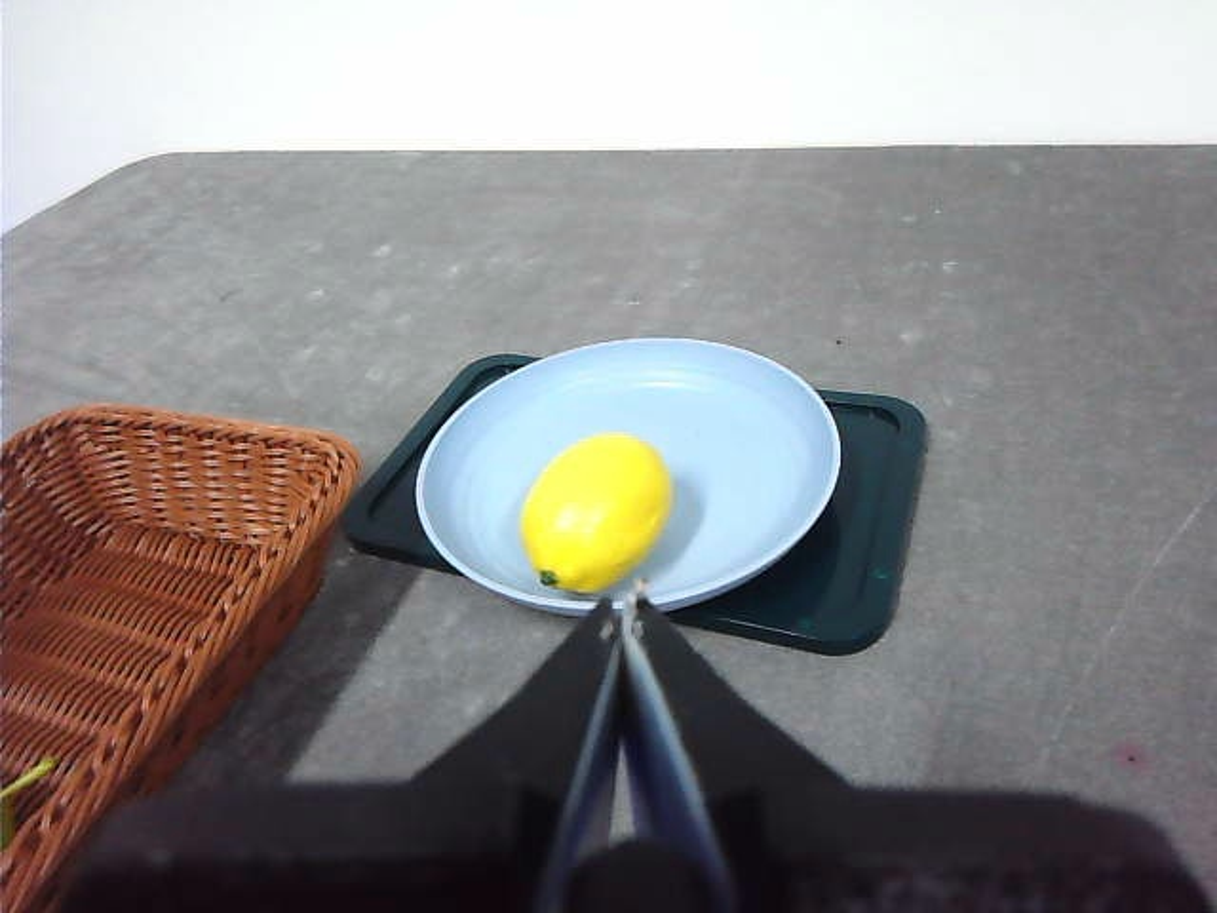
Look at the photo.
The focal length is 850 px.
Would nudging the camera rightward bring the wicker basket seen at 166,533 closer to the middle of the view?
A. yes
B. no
B
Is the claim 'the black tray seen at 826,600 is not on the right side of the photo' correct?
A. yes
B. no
B
